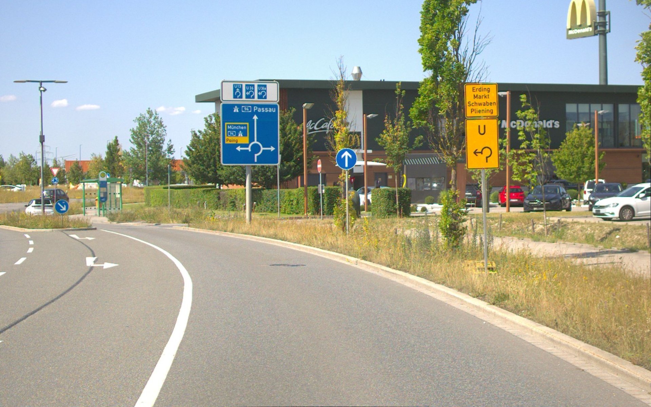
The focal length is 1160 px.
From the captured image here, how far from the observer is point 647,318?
39.4 feet

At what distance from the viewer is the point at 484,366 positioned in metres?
10.2

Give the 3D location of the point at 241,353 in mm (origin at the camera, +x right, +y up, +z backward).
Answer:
(-769, -1451, -10972)

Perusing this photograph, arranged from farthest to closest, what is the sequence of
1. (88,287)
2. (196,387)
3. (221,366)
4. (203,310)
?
(88,287)
(203,310)
(221,366)
(196,387)

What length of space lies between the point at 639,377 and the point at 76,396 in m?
4.37

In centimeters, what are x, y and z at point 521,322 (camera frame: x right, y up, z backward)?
(224, -138, -1314)

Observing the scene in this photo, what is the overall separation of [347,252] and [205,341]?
53.5 ft

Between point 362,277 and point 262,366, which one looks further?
point 362,277

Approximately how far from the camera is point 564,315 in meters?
13.0

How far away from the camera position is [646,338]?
10.6 meters

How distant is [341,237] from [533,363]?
20321 millimetres

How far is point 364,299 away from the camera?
16590 mm

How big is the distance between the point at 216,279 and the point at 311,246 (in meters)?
11.7

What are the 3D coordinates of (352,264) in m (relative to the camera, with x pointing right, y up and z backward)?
(0.61, -1.37, -24.67)

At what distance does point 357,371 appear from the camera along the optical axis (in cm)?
992

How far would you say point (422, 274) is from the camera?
66.4 ft

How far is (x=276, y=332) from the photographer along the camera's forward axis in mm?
12650

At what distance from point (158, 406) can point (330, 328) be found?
196 inches

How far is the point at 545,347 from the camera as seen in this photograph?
11.6 metres

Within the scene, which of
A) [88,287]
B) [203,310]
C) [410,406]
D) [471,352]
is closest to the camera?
[410,406]

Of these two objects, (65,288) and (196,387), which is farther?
(65,288)

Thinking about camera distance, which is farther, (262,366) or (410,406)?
(262,366)

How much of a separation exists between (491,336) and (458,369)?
2.29 metres
